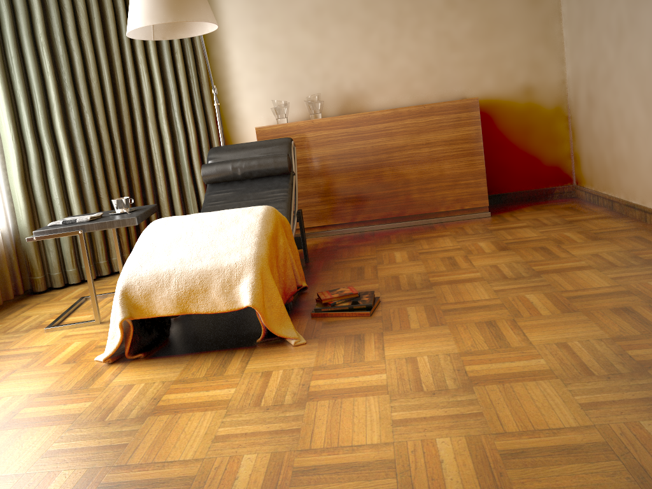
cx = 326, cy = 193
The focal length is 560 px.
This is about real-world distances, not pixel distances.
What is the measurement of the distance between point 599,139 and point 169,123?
318cm

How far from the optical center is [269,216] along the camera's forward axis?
8.44 ft

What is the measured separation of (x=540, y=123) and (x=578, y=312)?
2.66 meters

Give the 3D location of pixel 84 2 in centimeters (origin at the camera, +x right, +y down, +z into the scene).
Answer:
(-165, -130, 383)

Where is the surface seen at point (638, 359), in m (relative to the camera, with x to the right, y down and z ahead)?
(0.98, 0.52, 1.77)

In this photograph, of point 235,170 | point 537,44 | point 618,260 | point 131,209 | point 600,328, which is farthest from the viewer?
point 537,44

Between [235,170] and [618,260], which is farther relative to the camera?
[235,170]

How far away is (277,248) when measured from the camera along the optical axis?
2579 millimetres

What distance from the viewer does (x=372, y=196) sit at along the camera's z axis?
427 cm

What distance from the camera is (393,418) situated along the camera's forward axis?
1.62 m

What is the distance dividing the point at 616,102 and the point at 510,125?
971mm

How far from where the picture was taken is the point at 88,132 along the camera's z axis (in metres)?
3.86

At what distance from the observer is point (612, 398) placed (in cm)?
157

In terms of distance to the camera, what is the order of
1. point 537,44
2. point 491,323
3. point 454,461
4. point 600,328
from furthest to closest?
point 537,44
point 491,323
point 600,328
point 454,461

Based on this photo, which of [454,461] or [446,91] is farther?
[446,91]

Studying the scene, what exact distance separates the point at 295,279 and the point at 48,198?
2.03 metres

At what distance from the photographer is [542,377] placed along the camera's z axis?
5.69 feet

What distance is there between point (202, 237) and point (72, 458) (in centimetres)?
102

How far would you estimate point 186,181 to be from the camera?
4.36 m

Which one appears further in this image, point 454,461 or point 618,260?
point 618,260

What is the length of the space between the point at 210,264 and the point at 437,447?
117 centimetres

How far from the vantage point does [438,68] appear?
4535mm

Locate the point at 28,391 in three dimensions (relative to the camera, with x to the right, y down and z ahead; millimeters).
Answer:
(-1138, 756, 2154)
